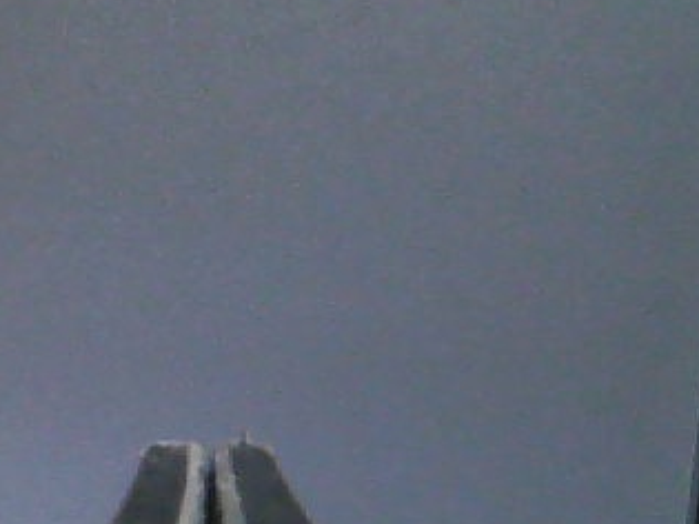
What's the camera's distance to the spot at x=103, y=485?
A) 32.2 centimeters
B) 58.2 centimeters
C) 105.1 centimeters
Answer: B) 58.2 centimeters
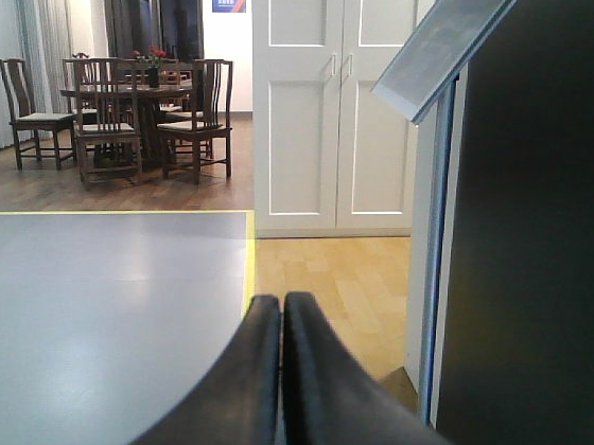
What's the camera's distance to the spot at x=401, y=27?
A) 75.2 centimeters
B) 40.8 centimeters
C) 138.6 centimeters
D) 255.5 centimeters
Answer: D) 255.5 centimeters
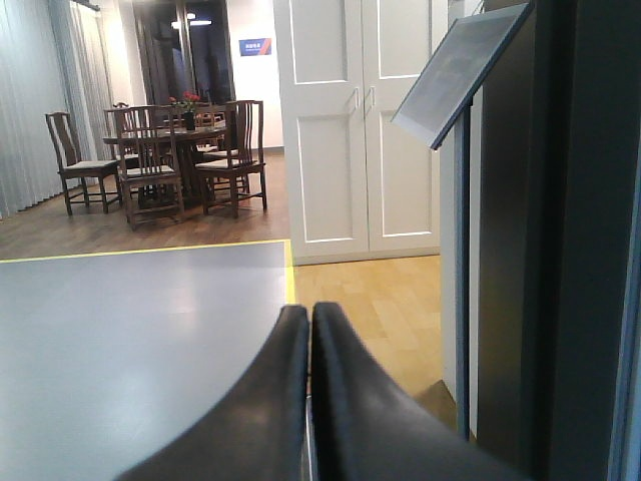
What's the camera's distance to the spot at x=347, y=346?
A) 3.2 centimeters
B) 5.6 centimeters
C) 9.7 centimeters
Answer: C) 9.7 centimeters
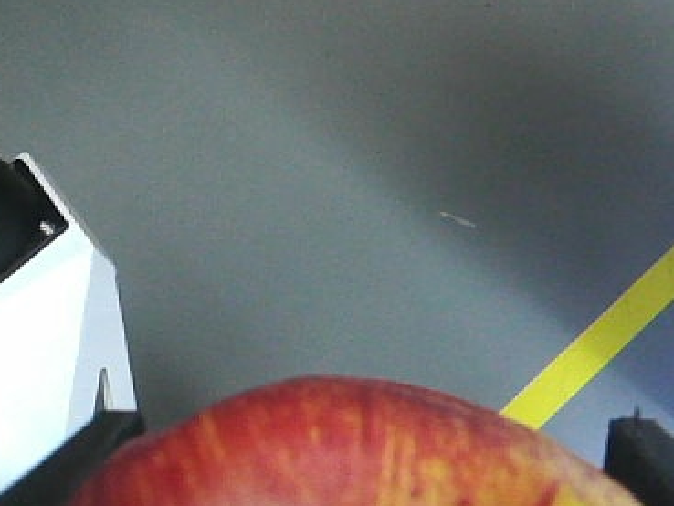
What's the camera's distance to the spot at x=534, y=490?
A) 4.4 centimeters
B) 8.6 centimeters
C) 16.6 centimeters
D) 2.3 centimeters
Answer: B) 8.6 centimeters
